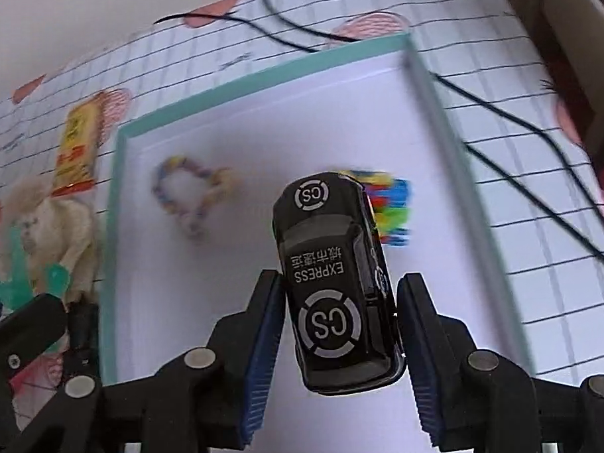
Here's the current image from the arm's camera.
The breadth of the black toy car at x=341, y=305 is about 2.8 cm.
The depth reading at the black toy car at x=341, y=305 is 10.1 cm.
